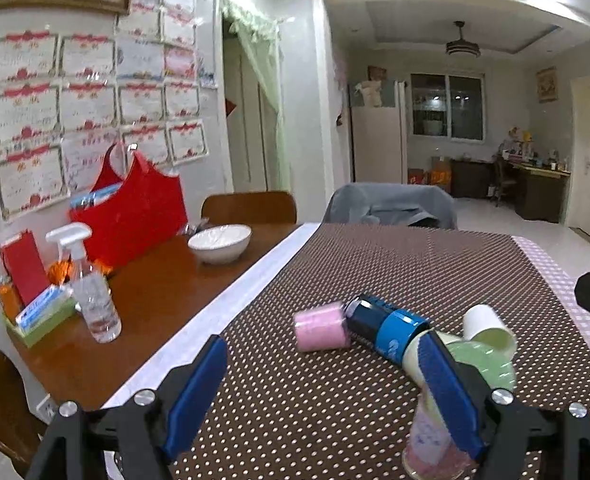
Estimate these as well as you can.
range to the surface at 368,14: 273 centimetres.
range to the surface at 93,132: 82 centimetres.
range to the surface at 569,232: 251 centimetres.
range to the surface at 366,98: 351 centimetres.
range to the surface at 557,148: 278 centimetres.
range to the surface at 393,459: 21 centimetres.
